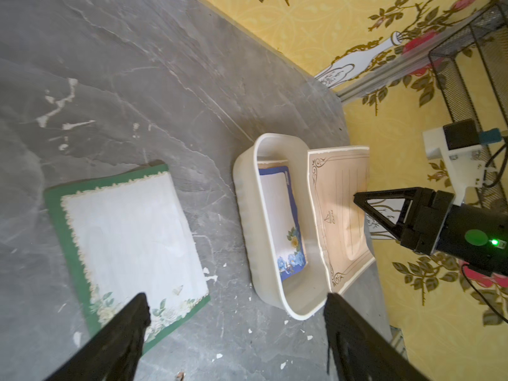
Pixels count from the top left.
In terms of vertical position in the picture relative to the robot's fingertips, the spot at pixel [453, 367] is further down.
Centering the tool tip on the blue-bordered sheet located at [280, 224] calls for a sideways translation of 7.9 centimetres right.
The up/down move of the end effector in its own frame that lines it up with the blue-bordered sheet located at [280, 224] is 13.2 centimetres down.
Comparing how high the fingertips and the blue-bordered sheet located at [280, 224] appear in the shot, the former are lower.
